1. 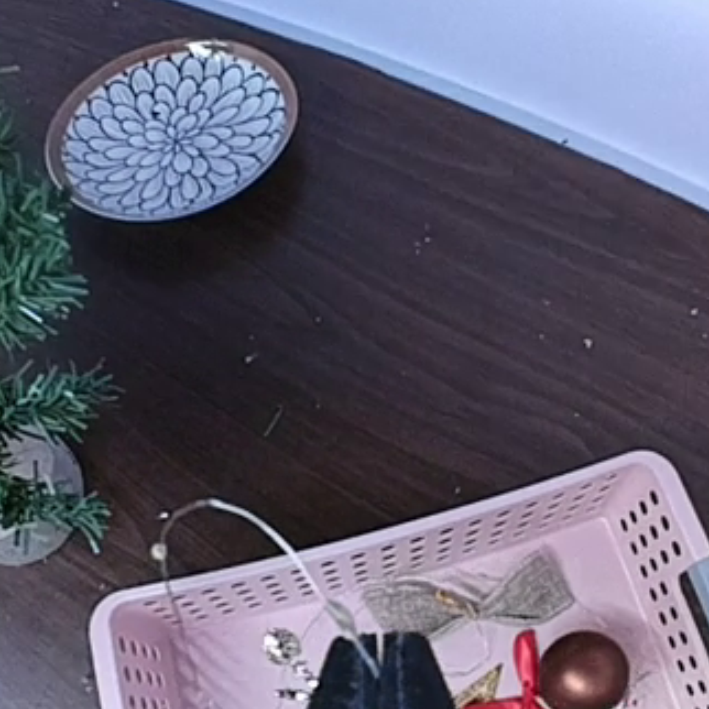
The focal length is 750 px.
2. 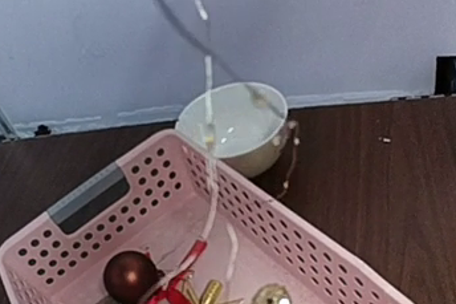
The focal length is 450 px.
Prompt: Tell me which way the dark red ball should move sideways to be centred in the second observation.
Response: Right.

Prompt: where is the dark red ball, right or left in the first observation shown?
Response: Right.

